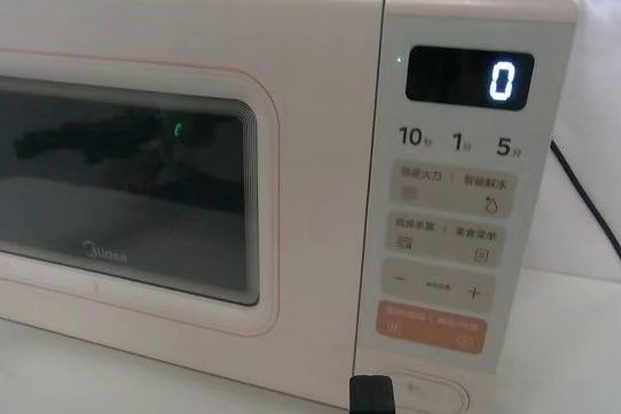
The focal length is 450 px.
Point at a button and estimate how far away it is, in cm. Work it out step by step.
Location: (418, 281)
Edges: (382, 276), (493, 294)
Apparent span = √((493 - 382)² + (294 - 276)²) = 112 px
Real span ≈ 5.8 cm
Distance = focal length × real span / apparent span = 450 × 5.8 / 112 = 23.3 cm
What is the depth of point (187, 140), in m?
0.253
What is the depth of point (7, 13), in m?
0.251
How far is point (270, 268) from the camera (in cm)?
26.7
